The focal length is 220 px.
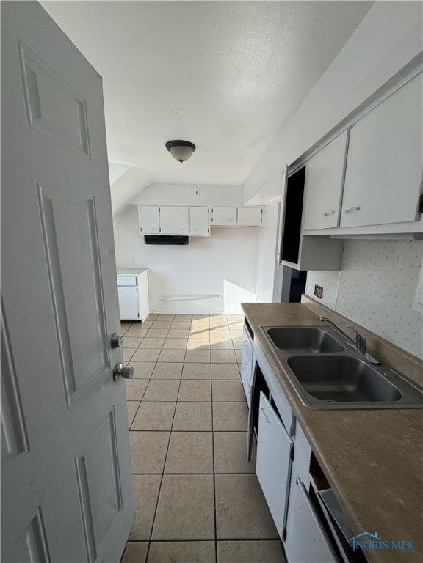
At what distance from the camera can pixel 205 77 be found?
1.34 metres

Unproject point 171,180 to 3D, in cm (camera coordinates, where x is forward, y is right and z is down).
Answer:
(379, -69, -174)

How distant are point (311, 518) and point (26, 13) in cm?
160

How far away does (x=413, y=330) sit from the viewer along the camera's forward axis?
104 cm

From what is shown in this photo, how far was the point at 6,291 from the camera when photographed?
18.0 inches

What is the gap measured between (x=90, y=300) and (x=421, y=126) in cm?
121

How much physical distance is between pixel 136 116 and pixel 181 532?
283 cm

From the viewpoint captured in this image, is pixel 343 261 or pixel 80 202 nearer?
pixel 80 202

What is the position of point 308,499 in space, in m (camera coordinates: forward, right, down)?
(0.74, 0.33, 0.74)

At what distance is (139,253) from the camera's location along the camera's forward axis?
14.1 ft

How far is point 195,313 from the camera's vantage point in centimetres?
461

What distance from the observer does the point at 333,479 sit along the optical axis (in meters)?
0.61

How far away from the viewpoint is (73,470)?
26.9 inches

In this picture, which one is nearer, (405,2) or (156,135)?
(405,2)

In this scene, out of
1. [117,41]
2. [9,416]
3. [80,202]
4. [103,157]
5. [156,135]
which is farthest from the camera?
[156,135]

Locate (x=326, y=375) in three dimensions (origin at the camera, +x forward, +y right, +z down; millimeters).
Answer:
(1269, 666, 546)

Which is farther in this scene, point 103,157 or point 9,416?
point 103,157

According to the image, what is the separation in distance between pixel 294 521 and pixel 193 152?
9.57 ft

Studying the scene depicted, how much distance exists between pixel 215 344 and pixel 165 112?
2853 millimetres

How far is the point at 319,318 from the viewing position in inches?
69.9

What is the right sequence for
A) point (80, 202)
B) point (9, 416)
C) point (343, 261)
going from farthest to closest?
point (343, 261)
point (80, 202)
point (9, 416)

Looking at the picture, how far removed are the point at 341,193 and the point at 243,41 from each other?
902 millimetres

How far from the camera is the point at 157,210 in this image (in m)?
3.80
